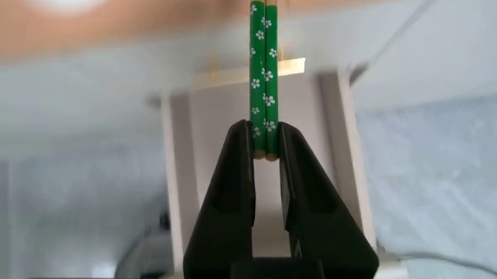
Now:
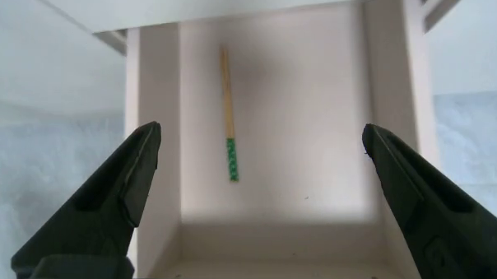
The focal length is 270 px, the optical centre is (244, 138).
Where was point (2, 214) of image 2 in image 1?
[21, 237]
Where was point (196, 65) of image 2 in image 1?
[201, 104]
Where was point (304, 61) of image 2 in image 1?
[281, 98]
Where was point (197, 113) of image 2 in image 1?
[205, 141]
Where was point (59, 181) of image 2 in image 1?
[75, 202]
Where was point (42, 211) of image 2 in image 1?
[60, 230]
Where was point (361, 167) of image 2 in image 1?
[326, 171]
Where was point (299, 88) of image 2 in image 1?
[279, 117]
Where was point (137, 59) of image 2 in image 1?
[167, 110]
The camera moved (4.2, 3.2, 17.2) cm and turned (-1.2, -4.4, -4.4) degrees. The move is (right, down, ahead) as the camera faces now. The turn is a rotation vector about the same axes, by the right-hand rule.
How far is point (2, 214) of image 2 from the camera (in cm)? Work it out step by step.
Match in image 1: (21, 237)
Lens distortion: small
Without the rotation = (21, 237) rotated by (1.2, 4.4, 4.4) degrees = (49, 210)
Disparity in x = 49 - 2 = 47 px
Pixels from centre = 49 - 244 = -195 px
Depth = (focal length · move right - pixels from centre · move ahead) / disparity = (270 · 4.2 - (-195) · 17.2) / 47 = (1134 - (-3354)) / 47 = 4488 / 47 = 95.5 cm
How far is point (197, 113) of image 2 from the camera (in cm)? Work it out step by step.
Match in image 1: (205, 141)
Lens distortion: small
Without the rotation = (205, 141) rotated by (1.2, 4.4, 4.4) degrees = (226, 133)
Disparity in x = 226 - 197 = 29 px
Pixels from centre = 226 - 244 = -18 px
Depth = (focal length · move right - pixels from centre · move ahead) / disparity = (270 · 4.2 - (-18) · 17.2) / 29 = (1134 - (-309.6)) / 29 = 1443.6 / 29 = 49.8 cm
